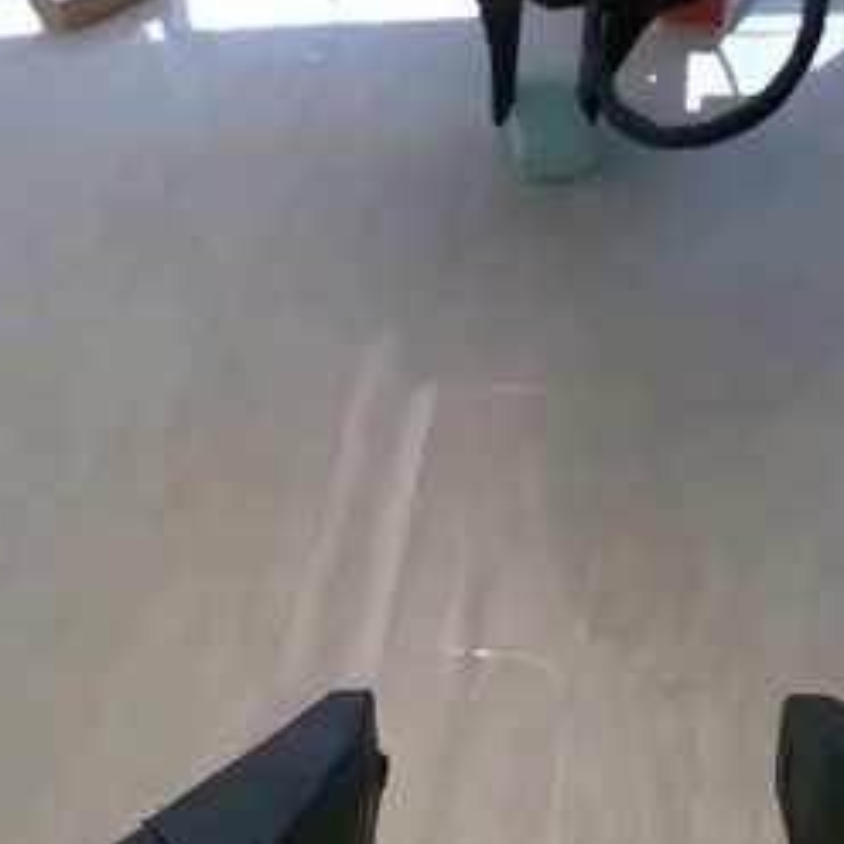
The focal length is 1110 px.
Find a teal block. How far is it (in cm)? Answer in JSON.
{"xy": [548, 124], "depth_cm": 44.4}
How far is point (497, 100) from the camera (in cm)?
43.6
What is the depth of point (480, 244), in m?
0.417
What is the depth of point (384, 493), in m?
0.340
